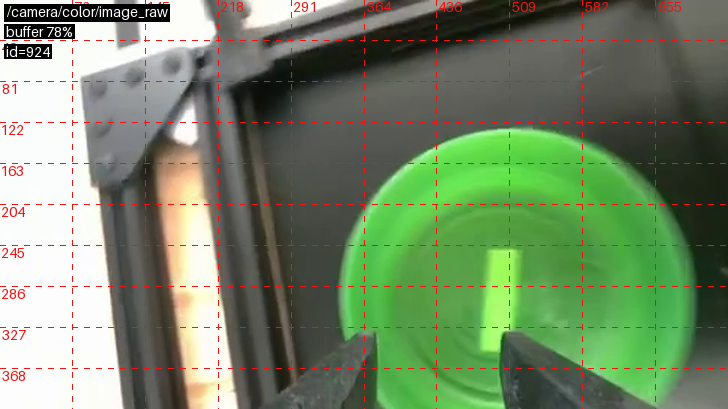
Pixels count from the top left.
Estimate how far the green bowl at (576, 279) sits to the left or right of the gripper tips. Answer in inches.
2.6 in to the right
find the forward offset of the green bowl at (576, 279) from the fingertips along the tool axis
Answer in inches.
~3.6 in
